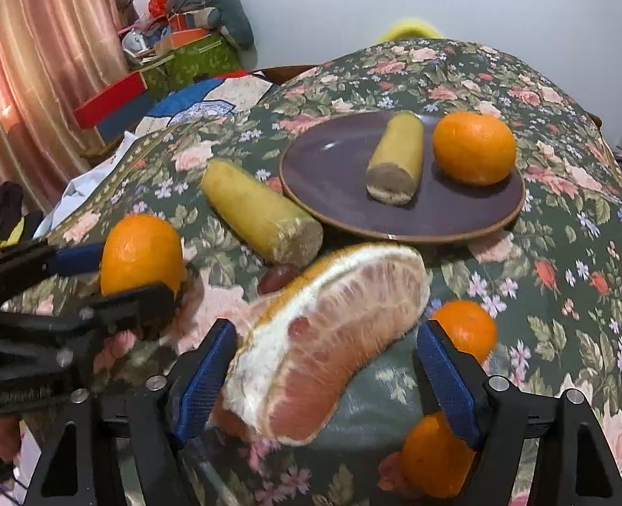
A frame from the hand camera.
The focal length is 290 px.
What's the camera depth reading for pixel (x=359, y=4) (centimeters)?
about 97.3 cm

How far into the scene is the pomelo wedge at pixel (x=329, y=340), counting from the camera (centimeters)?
about 11.3 cm

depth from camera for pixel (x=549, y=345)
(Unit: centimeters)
about 10.9 cm

